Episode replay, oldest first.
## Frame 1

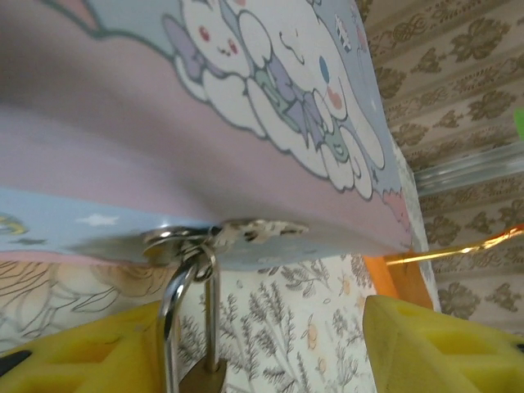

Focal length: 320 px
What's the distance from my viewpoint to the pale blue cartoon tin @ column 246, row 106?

~48 millimeters.

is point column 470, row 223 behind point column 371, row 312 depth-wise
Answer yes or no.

Yes.

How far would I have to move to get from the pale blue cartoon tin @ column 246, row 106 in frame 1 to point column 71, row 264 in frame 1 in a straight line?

~76 millimeters.

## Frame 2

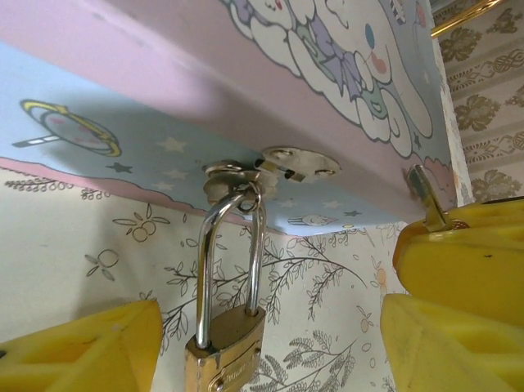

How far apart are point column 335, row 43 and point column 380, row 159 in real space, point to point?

~32 millimeters.

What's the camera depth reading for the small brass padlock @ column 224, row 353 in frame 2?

~96 millimeters.

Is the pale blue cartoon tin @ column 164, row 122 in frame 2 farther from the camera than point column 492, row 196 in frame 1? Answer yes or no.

No.

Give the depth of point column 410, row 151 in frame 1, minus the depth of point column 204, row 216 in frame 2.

523 millimeters.

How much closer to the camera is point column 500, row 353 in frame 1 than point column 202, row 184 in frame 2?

33 millimeters.

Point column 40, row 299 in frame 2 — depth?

~85 millimeters.

